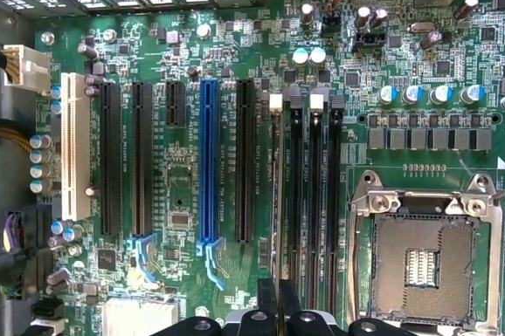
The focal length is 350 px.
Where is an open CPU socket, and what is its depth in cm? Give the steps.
Position in the image: (419, 261)
Edge pixels: (350, 262), (499, 268)
Span in the image = √((499 - 350)² + (268 - 262)²) = 149 px
Actual span ≈ 7.6 cm
Depth = focal length · actual span / span in the image = 350 · 7.6 / 149 = 17.9 cm
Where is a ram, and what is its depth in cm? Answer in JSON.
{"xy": [280, 199], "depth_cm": 19.0}
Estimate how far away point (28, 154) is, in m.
0.215
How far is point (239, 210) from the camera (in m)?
0.189
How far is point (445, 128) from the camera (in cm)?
17.6
